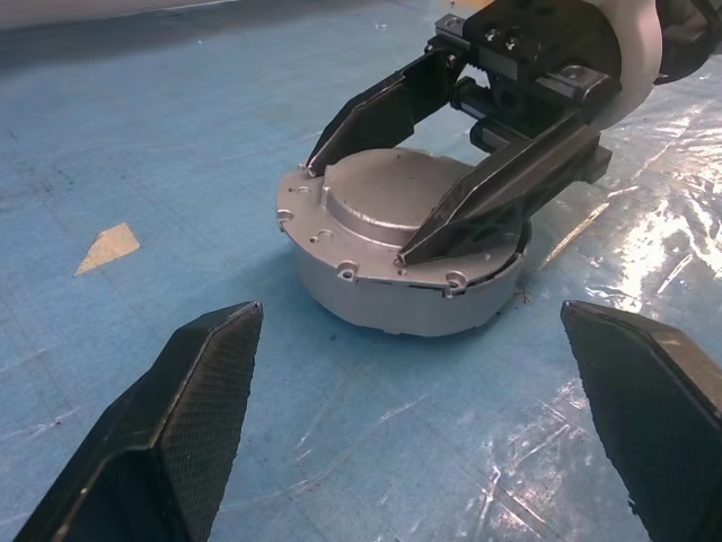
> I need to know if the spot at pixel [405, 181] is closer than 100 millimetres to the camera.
no
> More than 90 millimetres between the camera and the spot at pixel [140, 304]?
yes
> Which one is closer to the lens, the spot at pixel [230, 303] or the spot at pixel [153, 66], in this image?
spot at pixel [230, 303]
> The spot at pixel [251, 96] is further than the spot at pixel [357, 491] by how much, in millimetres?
232
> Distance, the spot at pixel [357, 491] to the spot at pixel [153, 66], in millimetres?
433
